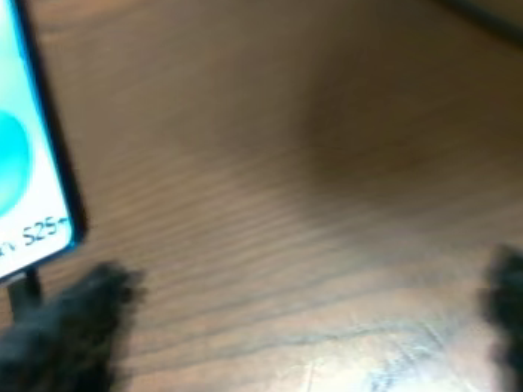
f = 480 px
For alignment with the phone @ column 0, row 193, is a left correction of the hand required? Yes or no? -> Yes.
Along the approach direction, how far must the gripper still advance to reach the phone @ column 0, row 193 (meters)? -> 0.117 m.
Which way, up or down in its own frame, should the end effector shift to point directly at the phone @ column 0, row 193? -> Down.
